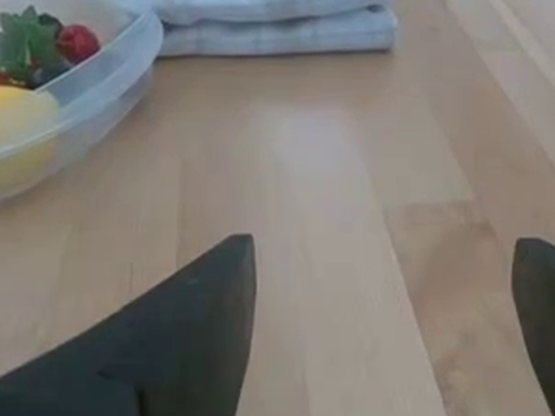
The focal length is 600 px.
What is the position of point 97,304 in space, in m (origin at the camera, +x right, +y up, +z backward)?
(-0.070, -0.037, -0.244)

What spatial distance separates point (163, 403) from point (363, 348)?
0.162 m

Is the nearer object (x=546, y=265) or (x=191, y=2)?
(x=546, y=265)

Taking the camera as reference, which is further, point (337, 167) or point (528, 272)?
point (337, 167)

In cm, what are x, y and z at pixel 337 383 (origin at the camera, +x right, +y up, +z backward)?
(2.2, -6.2, -21.4)

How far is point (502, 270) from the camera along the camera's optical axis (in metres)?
0.247

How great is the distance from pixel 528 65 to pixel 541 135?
0.072 meters

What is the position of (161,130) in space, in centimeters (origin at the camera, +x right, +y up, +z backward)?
(-6.1, 4.2, -32.4)

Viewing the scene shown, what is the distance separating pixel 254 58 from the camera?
0.375m

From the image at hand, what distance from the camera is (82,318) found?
239mm

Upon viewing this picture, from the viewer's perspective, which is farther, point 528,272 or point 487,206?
point 487,206

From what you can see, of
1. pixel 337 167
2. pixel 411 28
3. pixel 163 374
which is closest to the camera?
pixel 163 374

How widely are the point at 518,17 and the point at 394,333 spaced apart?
284 mm

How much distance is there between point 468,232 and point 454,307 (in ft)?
0.143

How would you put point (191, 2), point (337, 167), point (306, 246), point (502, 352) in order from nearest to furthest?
point (502, 352), point (306, 246), point (337, 167), point (191, 2)

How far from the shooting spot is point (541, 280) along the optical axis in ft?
0.303

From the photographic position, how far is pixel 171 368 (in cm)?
7.3

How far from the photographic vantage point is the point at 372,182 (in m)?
0.289

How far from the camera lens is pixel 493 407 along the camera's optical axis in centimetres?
20.4

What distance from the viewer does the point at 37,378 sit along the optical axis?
0.066 m

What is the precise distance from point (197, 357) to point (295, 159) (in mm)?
227

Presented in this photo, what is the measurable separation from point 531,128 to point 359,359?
0.174 metres

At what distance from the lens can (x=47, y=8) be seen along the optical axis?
0.374 meters
